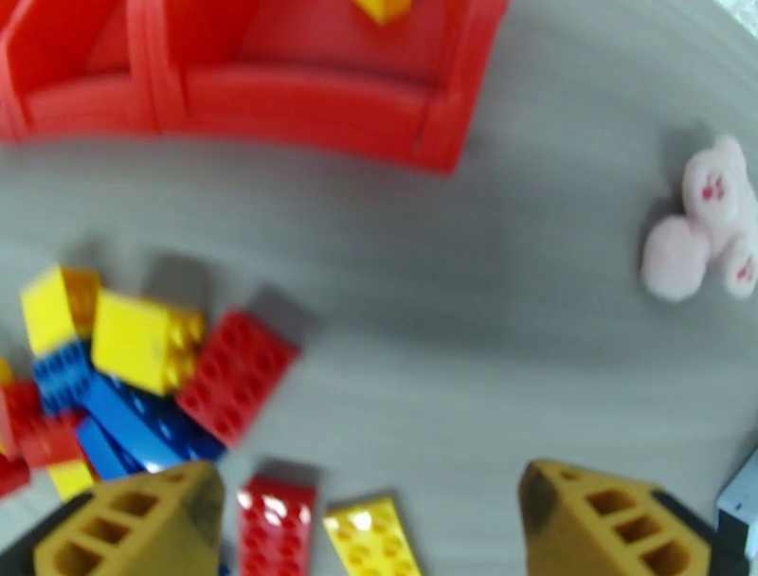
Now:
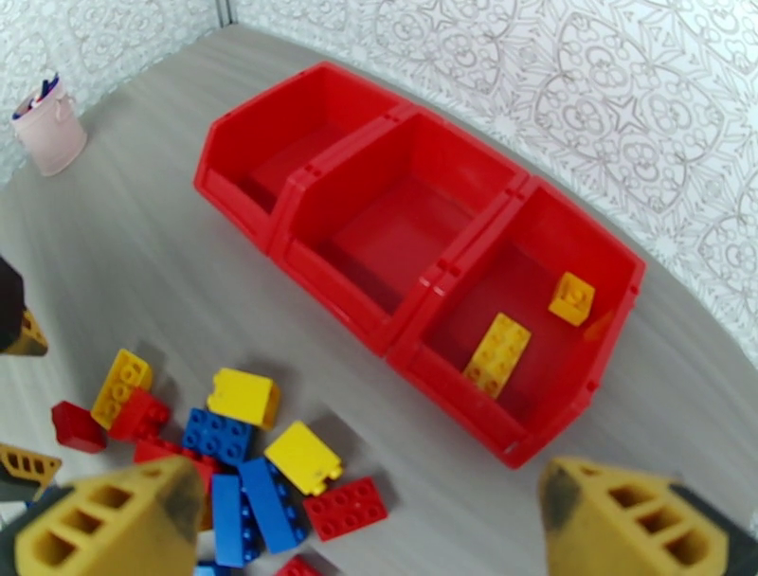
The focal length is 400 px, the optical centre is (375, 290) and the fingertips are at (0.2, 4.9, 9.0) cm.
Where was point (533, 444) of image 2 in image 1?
[452, 116]
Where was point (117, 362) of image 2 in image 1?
out of view
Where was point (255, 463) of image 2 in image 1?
[96, 388]
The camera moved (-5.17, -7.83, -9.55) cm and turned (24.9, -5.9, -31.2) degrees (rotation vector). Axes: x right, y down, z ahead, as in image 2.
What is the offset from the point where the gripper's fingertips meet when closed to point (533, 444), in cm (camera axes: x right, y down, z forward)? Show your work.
Same point in image 1: (452, 116)
Lens distortion: too large to triangulate
Depth ≈ 22.3 cm
Right of the camera ≈ 10.1 cm
Down from the camera ≈ 9.8 cm
From the fingertips = (right, down, depth) - fingertips = (10.1, 9.8, 22.3) - (0.2, 4.9, 9.0) = (9.9, 4.9, 13.3) cm
Between the fingers? no
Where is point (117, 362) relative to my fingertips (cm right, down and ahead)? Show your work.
Same point in image 1: out of view, so can't triangulate
Depth ≈ 26.1 cm
Right of the camera ≈ -20.6 cm
Down from the camera ≈ 5.7 cm
From the fingertips = (right, down, depth) - fingertips = (-20.6, 5.7, 26.1) - (0.2, 4.9, 9.0) = (-20.8, 0.8, 17.1) cm
Between the fingers? no
